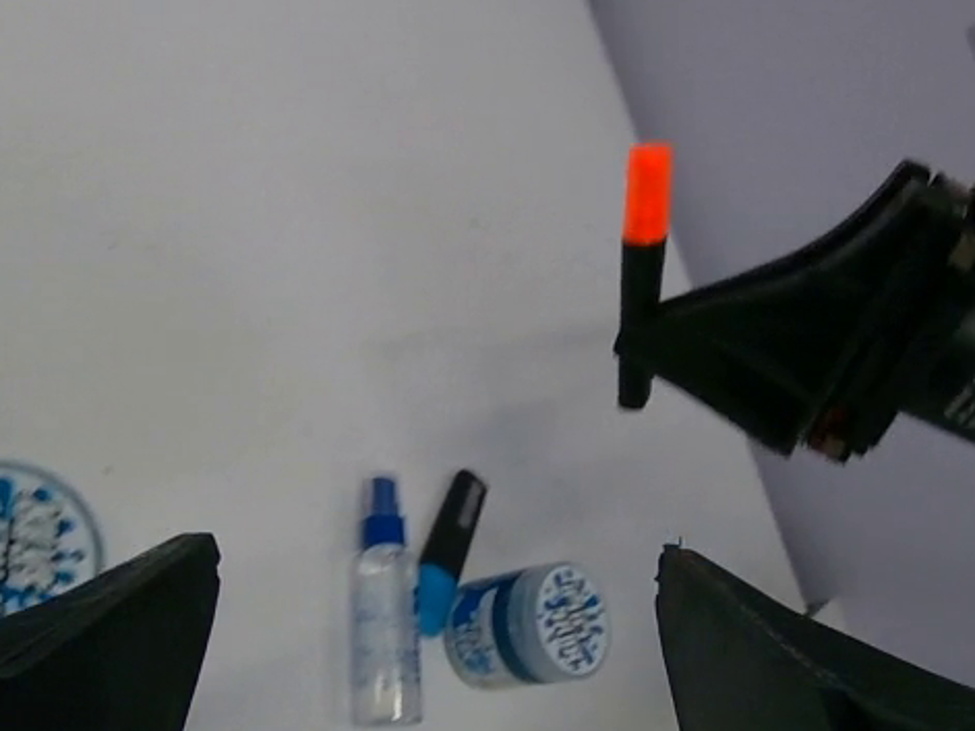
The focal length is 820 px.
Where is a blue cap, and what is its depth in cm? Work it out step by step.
Location: (383, 524)
Endpoints: (383, 477), (383, 543)
Size in pixels = 543 - 477 = 66 px
True size ≈ 3.6 cm
Distance from the camera = focal length · true size / size in pixels = 820 · 3.6 / 66 = 44.7 cm
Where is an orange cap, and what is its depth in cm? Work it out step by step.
Location: (651, 160)
Endpoints: (646, 243), (649, 144)
Size in pixels = √((649 - 646)² + (243 - 144)²) = 99 px
True size ≈ 3.6 cm
Distance from the camera = focal length · true size / size in pixels = 820 · 3.6 / 99 = 29.8 cm
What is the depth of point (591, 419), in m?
0.617
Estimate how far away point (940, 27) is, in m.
0.654
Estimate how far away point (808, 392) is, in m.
0.293
